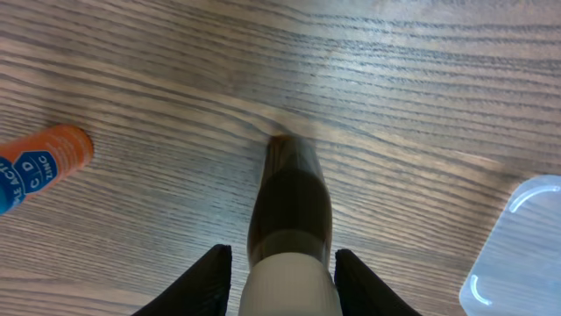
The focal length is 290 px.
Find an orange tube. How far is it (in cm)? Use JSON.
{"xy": [49, 154], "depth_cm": 14.1}
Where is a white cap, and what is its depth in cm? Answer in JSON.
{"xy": [289, 289], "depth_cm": 7.1}
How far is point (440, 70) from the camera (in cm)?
15.4
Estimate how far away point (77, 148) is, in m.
0.159
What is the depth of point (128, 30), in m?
0.148
